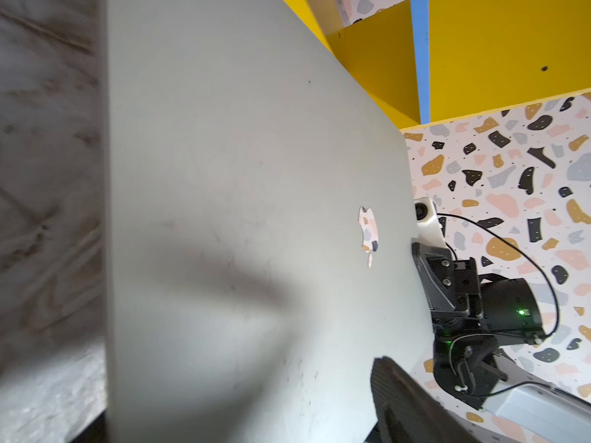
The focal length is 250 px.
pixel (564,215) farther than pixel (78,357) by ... 505 millimeters
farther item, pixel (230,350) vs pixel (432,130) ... pixel (432,130)
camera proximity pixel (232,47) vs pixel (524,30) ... pixel (232,47)
